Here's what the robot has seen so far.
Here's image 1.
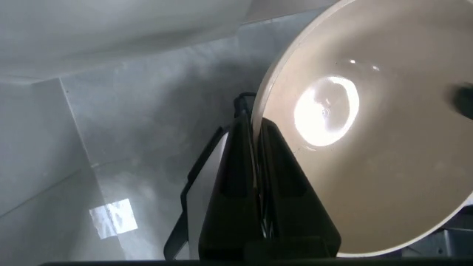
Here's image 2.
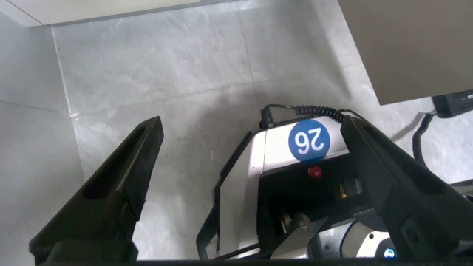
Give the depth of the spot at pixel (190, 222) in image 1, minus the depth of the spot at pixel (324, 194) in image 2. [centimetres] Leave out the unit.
-7.1
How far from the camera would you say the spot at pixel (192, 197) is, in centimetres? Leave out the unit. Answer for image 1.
46.7
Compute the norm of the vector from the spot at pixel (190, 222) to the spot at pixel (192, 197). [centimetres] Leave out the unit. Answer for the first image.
5.1
